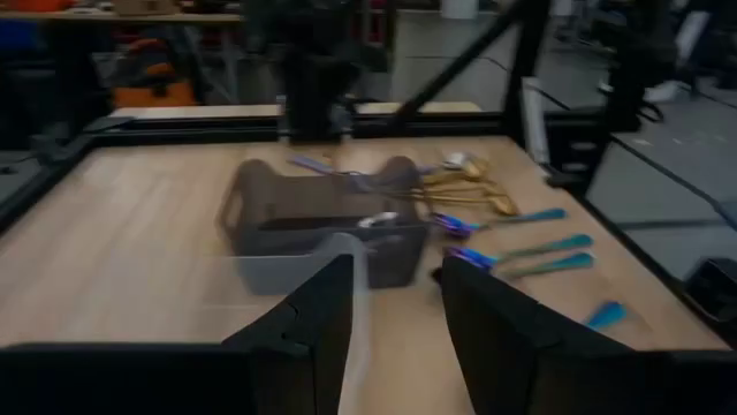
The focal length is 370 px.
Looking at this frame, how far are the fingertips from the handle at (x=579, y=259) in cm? 38.0 cm
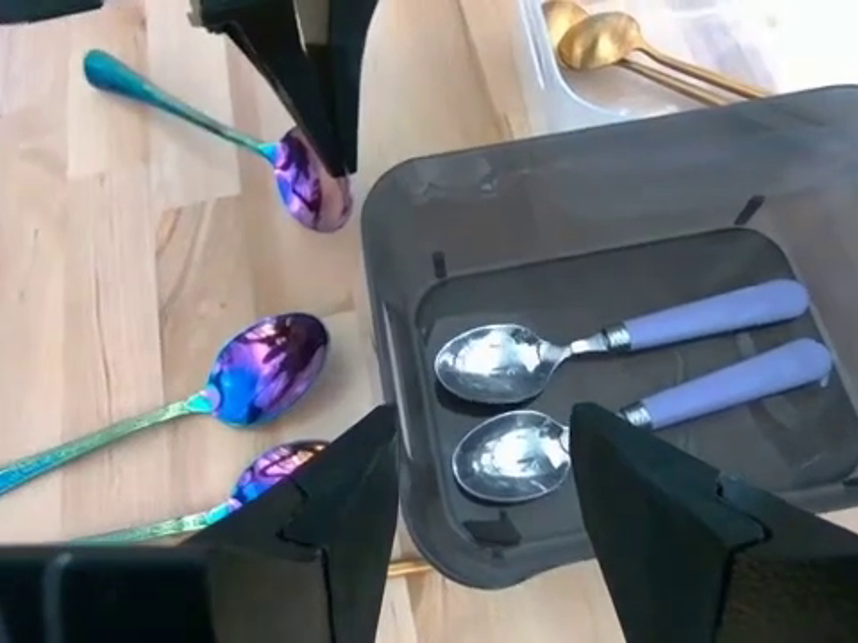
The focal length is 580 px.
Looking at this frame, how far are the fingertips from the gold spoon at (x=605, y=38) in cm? 26.8 cm
